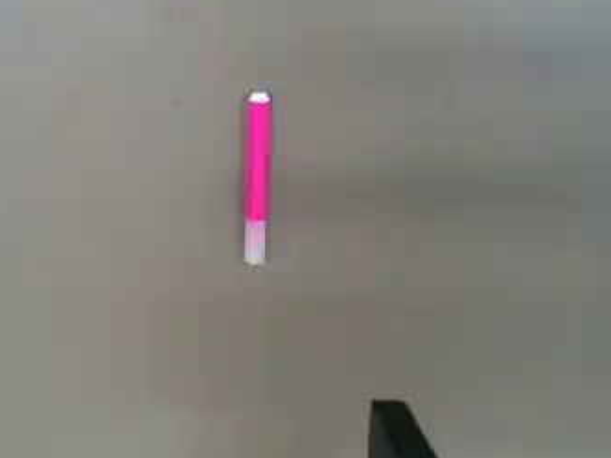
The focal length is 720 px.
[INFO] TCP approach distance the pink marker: 38.8 centimetres
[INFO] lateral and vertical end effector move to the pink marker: Right 4.4 centimetres, up 1.6 centimetres
